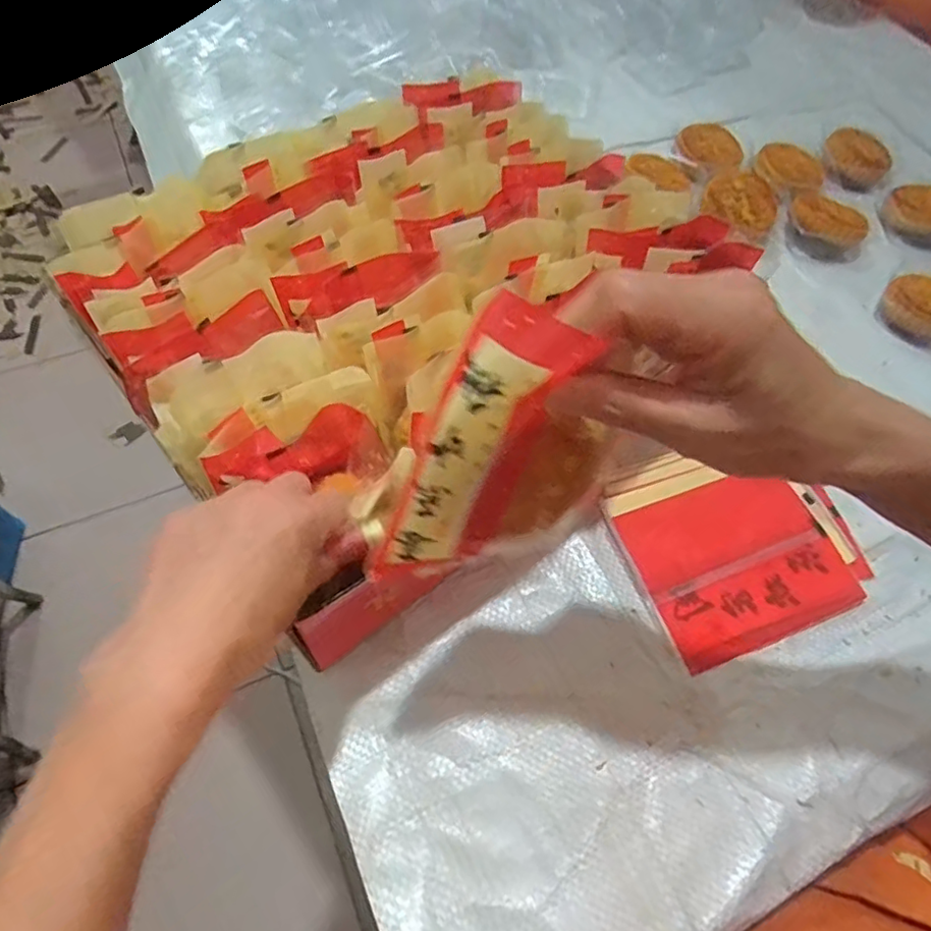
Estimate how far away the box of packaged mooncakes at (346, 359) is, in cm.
45.6
